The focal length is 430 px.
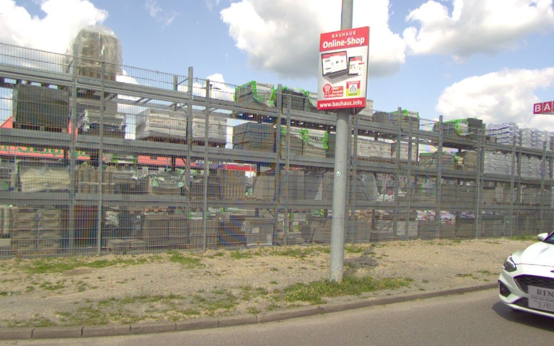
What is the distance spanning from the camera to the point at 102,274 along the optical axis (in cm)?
711

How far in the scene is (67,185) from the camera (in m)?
9.25

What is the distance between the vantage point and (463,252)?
11893mm

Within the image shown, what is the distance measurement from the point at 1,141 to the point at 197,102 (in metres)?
4.65

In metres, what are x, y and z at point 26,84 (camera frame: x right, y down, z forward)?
(-5.30, -1.80, 8.87)

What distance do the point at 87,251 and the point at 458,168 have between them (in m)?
13.5

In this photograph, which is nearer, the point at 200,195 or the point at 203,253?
the point at 203,253

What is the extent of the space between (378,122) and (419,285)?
8011mm

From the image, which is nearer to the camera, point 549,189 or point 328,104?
point 328,104

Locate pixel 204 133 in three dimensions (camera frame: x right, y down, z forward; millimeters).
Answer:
(-1803, -944, 10703)

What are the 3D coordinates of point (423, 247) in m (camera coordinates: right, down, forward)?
(4.14, 2.05, 12.49)

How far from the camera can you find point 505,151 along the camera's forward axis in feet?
64.6

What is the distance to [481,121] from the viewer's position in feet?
60.4

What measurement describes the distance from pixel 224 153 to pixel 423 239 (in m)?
7.52

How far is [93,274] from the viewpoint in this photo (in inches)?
273

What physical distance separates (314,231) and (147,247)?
18.2ft

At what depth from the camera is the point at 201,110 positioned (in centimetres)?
1235

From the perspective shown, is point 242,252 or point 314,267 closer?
point 314,267

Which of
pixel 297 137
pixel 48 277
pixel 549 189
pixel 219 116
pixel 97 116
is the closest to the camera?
pixel 48 277

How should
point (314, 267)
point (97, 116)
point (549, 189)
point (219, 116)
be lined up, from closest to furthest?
point (314, 267) → point (97, 116) → point (219, 116) → point (549, 189)

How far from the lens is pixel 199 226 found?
11.0 metres

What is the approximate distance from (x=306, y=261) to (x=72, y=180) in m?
5.44

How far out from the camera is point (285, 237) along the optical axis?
40.2 ft
